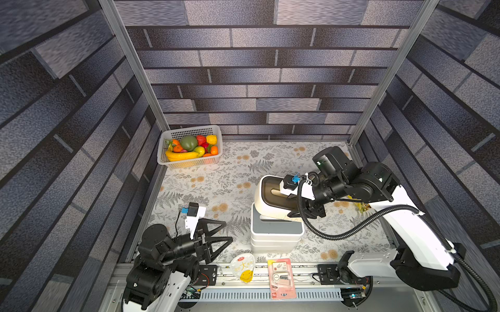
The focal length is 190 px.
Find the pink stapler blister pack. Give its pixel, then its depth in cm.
(280, 272), 75.1 cm
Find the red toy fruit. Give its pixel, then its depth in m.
(201, 139), 1.145 m
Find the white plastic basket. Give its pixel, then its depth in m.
(188, 146), 1.091 m
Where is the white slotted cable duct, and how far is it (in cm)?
(248, 294), 72.1 cm
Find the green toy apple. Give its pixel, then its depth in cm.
(200, 149), 107.3 cm
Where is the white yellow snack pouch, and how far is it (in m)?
(242, 265), 0.698 m
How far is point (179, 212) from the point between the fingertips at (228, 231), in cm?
15.7
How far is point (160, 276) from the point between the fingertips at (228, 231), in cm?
20.2
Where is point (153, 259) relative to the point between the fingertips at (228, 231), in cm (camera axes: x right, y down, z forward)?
-16.2, 1.7, -12.8
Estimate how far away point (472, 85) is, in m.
0.576
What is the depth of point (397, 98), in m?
0.882
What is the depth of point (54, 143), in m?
0.524
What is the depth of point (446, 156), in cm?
65.5
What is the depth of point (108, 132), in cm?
72.3
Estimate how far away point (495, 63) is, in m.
0.520
